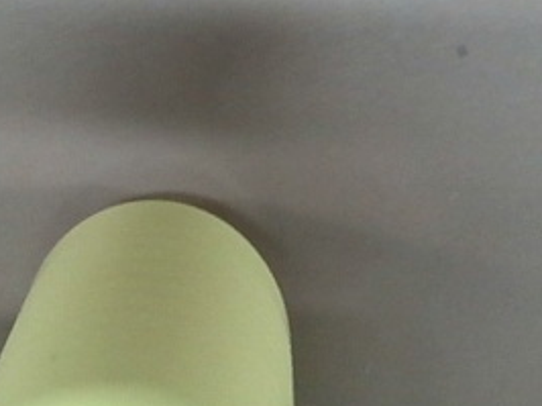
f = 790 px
<question>Guess how far the spot at pixel (359, 111) is from the lens.
[A] 116 mm
[B] 206 mm</question>
<answer>B</answer>
<question>How much distance separates the camera from the spot at pixel (312, 260)?
[A] 215 mm
[B] 378 mm</question>
<answer>A</answer>
<question>What is the depth value of the spot at pixel (176, 264)?
[A] 155 mm
[B] 81 mm</question>
<answer>A</answer>
<question>Work out how far the spot at pixel (388, 358) is from the camera's viewpoint.
[A] 223 mm
[B] 336 mm</question>
<answer>A</answer>
